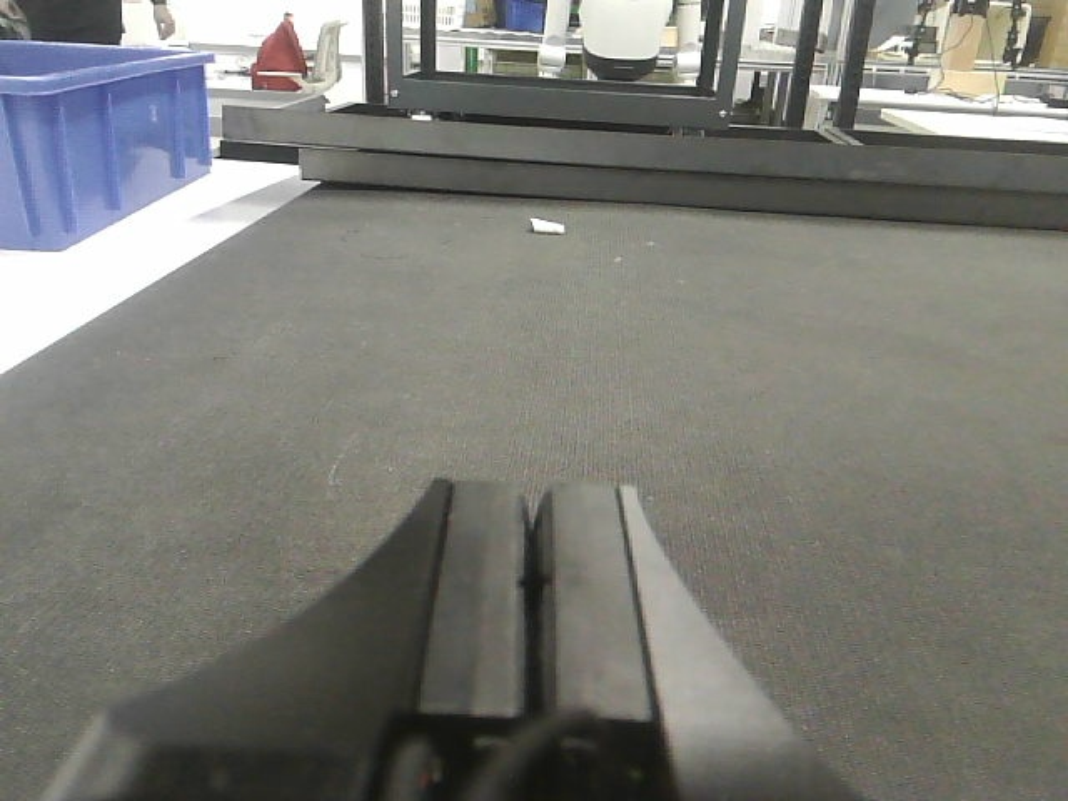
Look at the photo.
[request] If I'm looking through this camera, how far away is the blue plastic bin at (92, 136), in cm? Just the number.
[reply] 85.0
